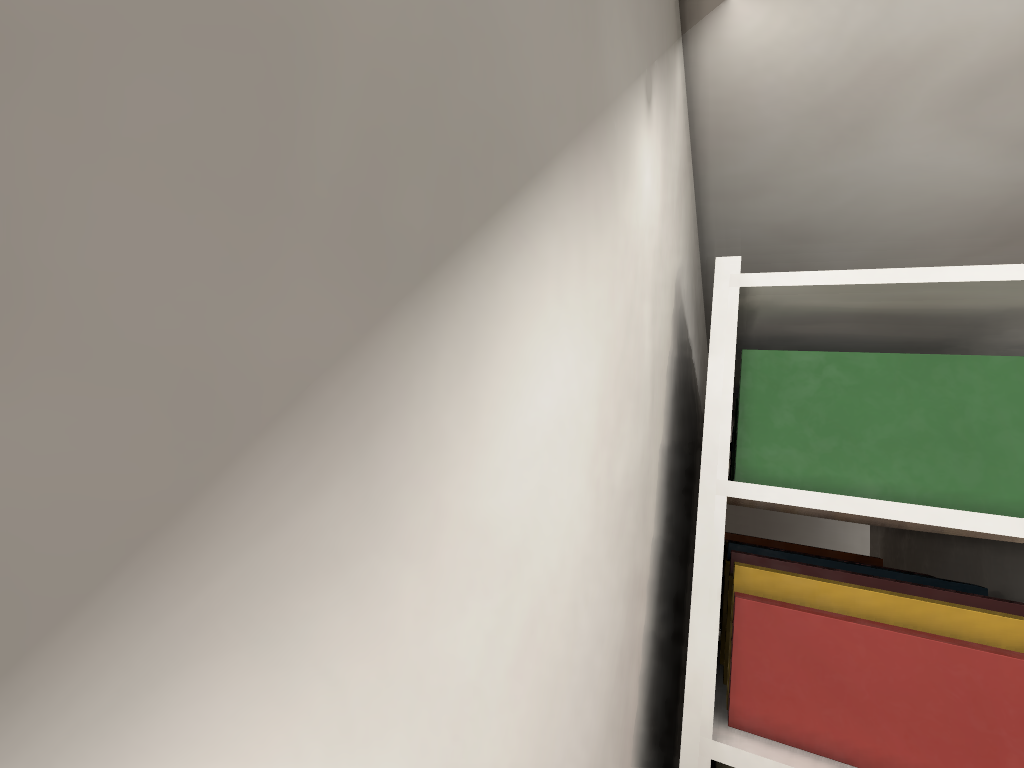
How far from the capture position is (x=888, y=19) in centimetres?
83.7

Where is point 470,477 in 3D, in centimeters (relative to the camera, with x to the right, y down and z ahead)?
(-2.2, 4.9, 25.1)

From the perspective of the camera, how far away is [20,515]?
0.090 m

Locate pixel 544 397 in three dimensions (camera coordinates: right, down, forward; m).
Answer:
(0.023, 0.010, 0.346)

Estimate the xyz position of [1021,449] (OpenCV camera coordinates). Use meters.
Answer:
(0.881, 0.113, 0.827)

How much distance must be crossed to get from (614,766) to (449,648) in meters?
0.657

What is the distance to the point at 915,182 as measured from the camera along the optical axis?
1.212 metres

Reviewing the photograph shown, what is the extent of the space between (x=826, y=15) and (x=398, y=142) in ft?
3.457

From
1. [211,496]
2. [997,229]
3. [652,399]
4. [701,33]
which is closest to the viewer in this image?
[211,496]

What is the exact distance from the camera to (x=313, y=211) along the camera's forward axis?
0.488ft

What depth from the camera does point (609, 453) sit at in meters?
0.552

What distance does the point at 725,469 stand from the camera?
928mm

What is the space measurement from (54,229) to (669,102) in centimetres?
93.7

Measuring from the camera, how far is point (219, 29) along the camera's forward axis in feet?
0.391

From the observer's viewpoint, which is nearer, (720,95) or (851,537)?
(720,95)

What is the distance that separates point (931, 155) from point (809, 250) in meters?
0.478

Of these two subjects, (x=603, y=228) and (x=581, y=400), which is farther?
(x=603, y=228)

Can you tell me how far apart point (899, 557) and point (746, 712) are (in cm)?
154.0

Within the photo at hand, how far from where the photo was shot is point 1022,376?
84.9cm

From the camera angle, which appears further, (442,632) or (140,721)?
(442,632)

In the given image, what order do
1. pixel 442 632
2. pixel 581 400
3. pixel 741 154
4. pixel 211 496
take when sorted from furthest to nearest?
pixel 741 154 > pixel 581 400 > pixel 442 632 > pixel 211 496

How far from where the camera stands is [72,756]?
0.328ft

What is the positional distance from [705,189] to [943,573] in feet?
4.778
